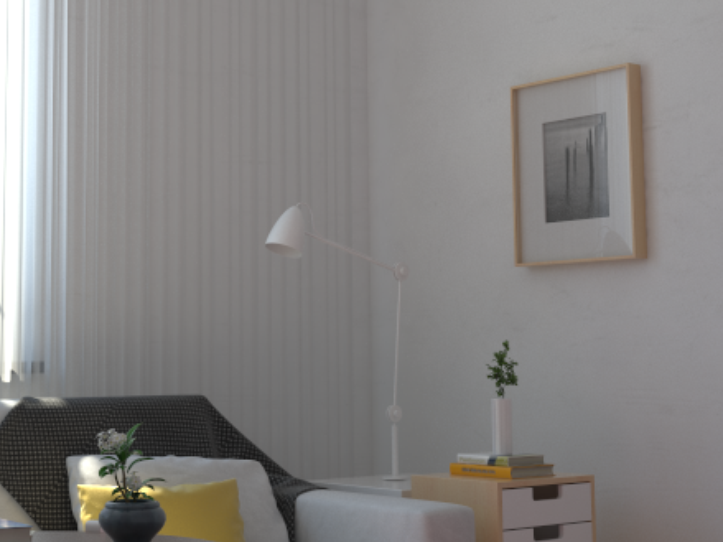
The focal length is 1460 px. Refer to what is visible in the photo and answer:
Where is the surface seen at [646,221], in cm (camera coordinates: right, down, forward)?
(76, -13, 394)

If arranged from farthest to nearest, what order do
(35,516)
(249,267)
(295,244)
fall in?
(249,267) > (295,244) > (35,516)

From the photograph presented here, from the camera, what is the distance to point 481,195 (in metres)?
4.40

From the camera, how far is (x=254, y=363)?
434 cm

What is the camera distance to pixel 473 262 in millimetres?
4421

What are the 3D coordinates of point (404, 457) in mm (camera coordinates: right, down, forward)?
(131, 580, 4626)

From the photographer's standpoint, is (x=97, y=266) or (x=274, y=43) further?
(x=274, y=43)

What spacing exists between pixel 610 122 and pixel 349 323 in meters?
1.09

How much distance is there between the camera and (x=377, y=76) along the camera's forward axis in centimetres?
477

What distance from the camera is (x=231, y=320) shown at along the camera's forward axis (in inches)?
169

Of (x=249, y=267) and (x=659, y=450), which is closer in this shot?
(x=659, y=450)

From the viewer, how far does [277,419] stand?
4.41 m

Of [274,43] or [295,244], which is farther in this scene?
[274,43]

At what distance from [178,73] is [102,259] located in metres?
0.60

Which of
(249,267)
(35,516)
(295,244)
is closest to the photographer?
(35,516)

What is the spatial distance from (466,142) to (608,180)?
0.60m

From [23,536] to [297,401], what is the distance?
2.56 m

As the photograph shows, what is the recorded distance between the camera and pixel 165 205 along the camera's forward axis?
164 inches

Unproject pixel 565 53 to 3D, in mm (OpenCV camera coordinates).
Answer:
(580, -619, 4169)

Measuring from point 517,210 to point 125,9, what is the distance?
4.14 ft

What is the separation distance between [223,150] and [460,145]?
73cm

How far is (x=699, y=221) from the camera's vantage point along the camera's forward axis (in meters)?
3.81

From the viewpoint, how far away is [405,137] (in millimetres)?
4662
